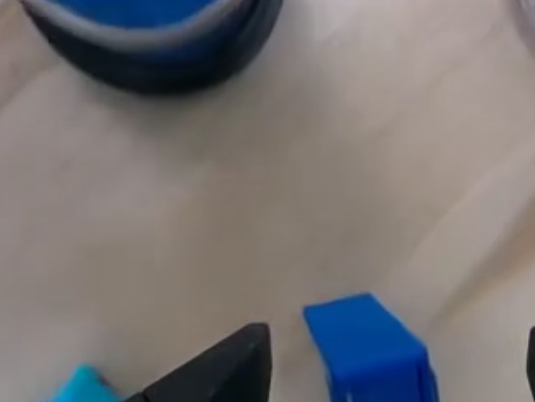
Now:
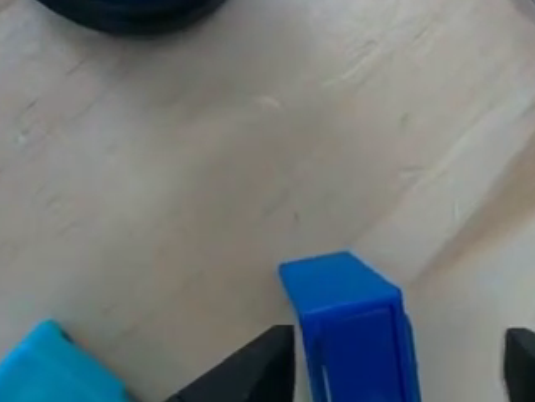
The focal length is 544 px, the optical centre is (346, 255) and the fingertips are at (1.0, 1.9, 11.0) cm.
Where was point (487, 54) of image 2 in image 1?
[503, 101]
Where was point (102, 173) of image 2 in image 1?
[132, 225]
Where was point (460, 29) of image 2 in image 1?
[477, 78]
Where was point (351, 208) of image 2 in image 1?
[372, 254]
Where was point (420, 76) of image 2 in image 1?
[439, 123]
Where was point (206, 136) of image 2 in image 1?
[233, 187]
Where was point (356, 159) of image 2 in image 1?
[377, 207]
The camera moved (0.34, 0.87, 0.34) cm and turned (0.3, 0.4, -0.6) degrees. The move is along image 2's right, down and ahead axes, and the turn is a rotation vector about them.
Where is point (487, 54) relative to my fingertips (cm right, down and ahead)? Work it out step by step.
In image 1: (503, 101)
Lens distortion: small
With the camera's turn undone = (503, 101) rotated by (-0.3, -0.4, 0.6) degrees = (500, 106)
Disparity in y = 106 - 54 = 52 px
Pixels from centre = 106 - 255 = -149 px
Depth = (focal length · move down - pixels from centre · move ahead) / disparity = (544 · 0.87 - (-149) · 0.34) / 52 = (473.28 - (-50.66)) / 52 = 523.94 / 52 = 10.1 cm
Right of the camera = (x - centre x) · depth / focal length = (487 - 346) · 10.1 / 544 = 2.6 cm
Down from the camera = (y - centre y) · depth / focal length = (54 - 255) · 10.1 / 544 = -3.7 cm
From the fingertips = (right, down, depth) - fingertips = (2.6, -3.7, 10.1) - (1.0, 1.9, 11.0) = (1.6, -5.6, -0.9) cm
Between the fingers? no
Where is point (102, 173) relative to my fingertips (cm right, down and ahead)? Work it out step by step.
In image 1: (132, 225)
Lens distortion: small
With the camera's turn undone = (132, 225) rotated by (-0.3, -0.4, 0.6) degrees = (128, 226)
Disparity in y = 226 - 173 = 53 px
Pixels from centre = 226 - 255 = -29 px
Depth = (focal length · move down - pixels from centre · move ahead) / disparity = (544 · 0.87 - (-29) · 0.34) / 53 = (473.28 - (-9.86)) / 53 = 483.14 / 53 = 9.1 cm
Right of the camera = (x - centre x) · depth / focal length = (102 - 346) · 9.1 / 544 = -4.1 cm
Down from the camera = (y - centre y) · depth / focal length = (173 - 255) · 9.1 / 544 = -1.4 cm
From the fingertips = (right, down, depth) - fingertips = (-4.1, -1.4, 9.1) - (1.0, 1.9, 11.0) = (-5.1, -3.3, -1.9) cm
Between the fingers? no
